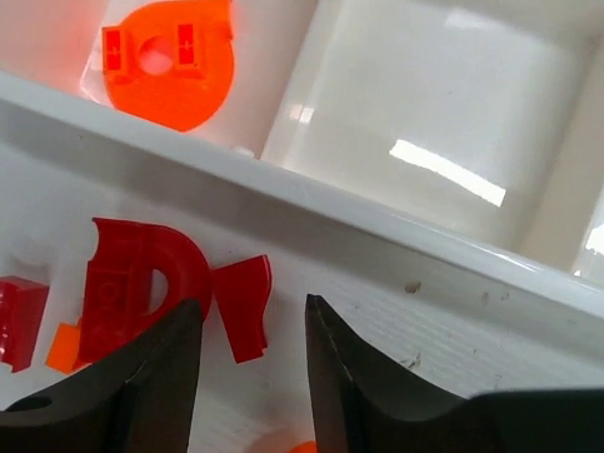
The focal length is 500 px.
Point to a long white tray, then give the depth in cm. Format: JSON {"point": [430, 247], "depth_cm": 11.1}
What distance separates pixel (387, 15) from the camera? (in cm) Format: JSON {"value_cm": 17.2}
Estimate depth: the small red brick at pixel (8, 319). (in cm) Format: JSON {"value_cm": 16.5}
